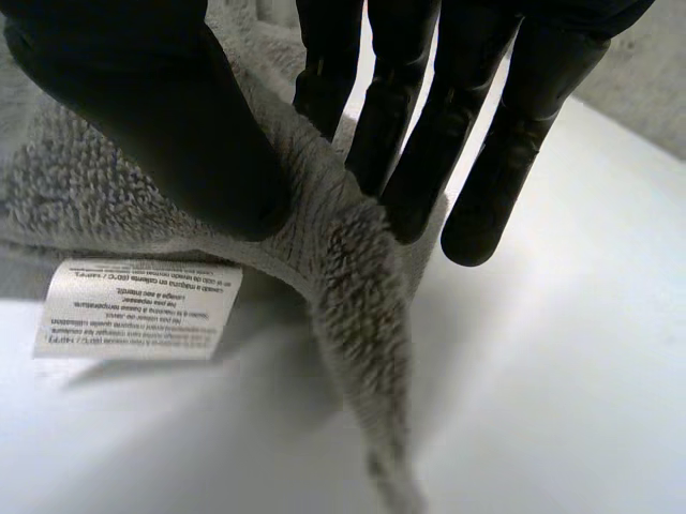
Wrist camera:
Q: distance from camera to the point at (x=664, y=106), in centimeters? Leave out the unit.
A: 50.7
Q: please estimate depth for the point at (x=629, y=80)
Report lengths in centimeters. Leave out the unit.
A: 52.0
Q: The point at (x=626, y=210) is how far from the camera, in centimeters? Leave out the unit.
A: 33.2
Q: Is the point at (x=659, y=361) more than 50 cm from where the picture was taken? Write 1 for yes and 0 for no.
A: 0
